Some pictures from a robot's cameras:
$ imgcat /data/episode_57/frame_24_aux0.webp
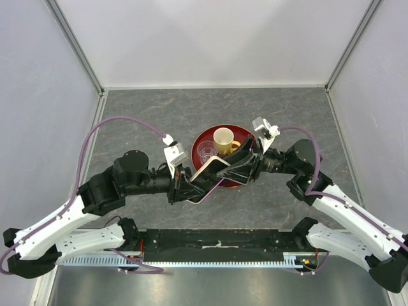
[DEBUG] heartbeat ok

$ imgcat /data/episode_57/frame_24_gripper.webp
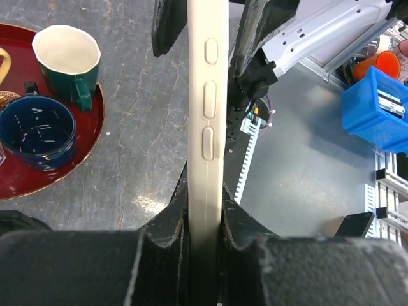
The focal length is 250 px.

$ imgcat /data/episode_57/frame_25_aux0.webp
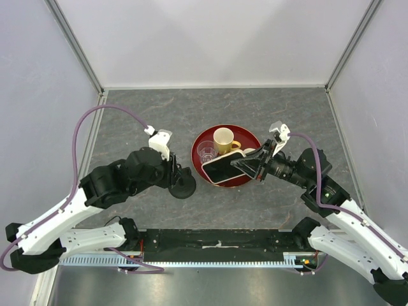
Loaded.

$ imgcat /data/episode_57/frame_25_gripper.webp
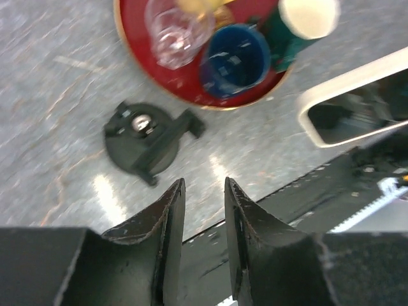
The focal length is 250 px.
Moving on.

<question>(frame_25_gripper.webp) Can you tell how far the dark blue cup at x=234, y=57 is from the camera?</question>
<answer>Approx. 15.9 inches</answer>
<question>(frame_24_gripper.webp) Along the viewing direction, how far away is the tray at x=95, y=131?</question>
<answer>Approx. 16.8 inches</answer>
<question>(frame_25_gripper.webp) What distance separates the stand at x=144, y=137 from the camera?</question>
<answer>Approx. 14.6 inches</answer>
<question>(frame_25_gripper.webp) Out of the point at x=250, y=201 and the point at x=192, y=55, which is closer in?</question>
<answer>The point at x=250, y=201</answer>
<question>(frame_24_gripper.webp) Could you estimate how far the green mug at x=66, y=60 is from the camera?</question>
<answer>Approx. 13.5 inches</answer>
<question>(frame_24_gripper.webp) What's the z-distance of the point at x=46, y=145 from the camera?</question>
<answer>Approx. 15.3 inches</answer>
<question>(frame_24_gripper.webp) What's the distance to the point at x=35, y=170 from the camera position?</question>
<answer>Approx. 14.8 inches</answer>
